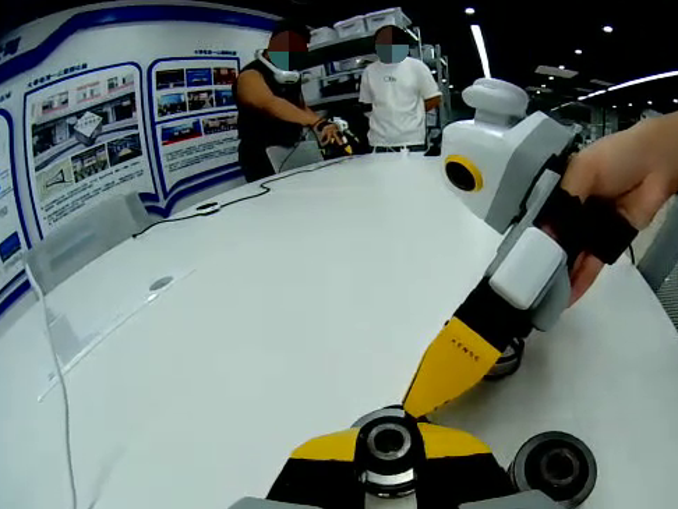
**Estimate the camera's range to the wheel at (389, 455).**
9.8cm

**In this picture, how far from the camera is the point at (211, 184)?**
233.7cm

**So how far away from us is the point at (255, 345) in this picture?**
21.6cm

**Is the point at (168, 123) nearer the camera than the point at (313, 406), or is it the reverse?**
the point at (313, 406)

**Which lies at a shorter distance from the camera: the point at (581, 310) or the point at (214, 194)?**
the point at (581, 310)

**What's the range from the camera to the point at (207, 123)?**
215.1cm

